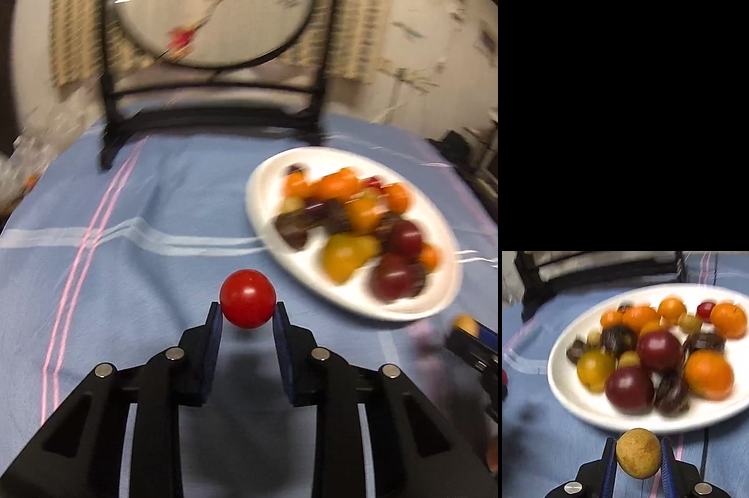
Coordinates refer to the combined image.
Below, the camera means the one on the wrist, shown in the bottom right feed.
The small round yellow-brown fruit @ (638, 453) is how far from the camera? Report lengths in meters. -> About 0.107 meters.
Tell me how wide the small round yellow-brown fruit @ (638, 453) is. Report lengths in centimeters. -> I'd estimate 2.3 centimeters.
